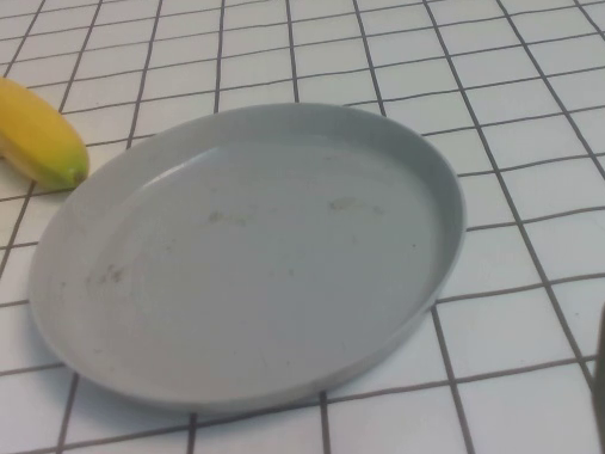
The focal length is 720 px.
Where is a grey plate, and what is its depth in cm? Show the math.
Location: (239, 253)
Edge pixels: (32, 313), (464, 205)
Apparent size = √((464 − 32)² + (313 − 205)²) = 445 px
Physical size ≈ 19.0 cm
Depth = focal length × physical size ÷ apparent size = 720 × 19.0 ÷ 445 = 30.7 cm
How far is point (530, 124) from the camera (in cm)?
40.1
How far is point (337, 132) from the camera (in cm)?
39.3
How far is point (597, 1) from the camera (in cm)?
50.3
